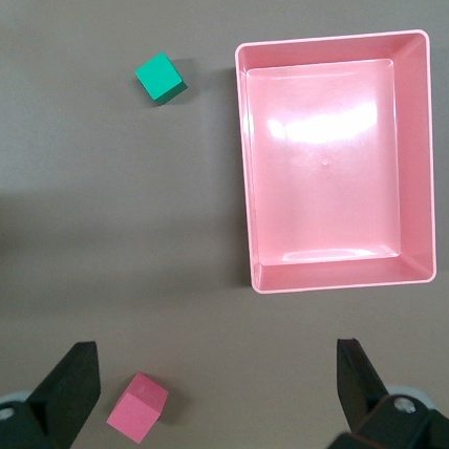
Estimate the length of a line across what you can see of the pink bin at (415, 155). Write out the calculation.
Physical size ≈ 32.5 cm
Edge pixels: (331, 37), (348, 286)
Size in the image = √((348 - 331)² + (286 - 37)²) = 250 px
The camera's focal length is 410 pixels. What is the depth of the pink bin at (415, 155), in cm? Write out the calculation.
Distance = focal length × physical size / size in the image = 410 × 32.5 / 250 = 53.3 cm
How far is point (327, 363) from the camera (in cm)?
64.6
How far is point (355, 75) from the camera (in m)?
0.598
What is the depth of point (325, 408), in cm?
65.4
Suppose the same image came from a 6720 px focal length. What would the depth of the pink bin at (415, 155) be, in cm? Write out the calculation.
Distance = focal length × physical size / size in the image = 6720 × 32.5 / 250 = 873.6 cm
